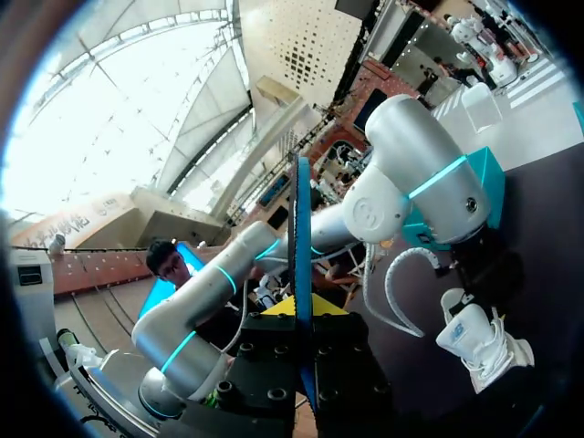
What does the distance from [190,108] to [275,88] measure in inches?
140.48

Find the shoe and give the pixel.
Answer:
(479, 342)

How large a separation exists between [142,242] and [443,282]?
6778 mm

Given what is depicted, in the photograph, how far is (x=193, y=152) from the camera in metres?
6.24

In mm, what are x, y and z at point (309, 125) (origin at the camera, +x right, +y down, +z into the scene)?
(172, -4112, 7243)

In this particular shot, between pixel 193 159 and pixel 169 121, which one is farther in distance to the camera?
pixel 193 159

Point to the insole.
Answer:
[301,229]

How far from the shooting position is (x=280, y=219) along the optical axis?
7.81 m

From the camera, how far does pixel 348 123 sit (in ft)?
20.84

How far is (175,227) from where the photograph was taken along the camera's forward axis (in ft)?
18.64

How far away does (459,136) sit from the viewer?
81.96 inches

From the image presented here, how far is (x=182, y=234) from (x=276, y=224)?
382.4 centimetres

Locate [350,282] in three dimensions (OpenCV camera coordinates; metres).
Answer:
(0.540, 0.693, 2.180)

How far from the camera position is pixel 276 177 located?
7.89 metres

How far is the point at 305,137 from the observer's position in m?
7.21

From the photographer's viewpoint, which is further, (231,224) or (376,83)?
(231,224)

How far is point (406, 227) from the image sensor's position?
610mm

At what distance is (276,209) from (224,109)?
475.1 cm

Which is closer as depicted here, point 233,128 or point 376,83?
point 376,83
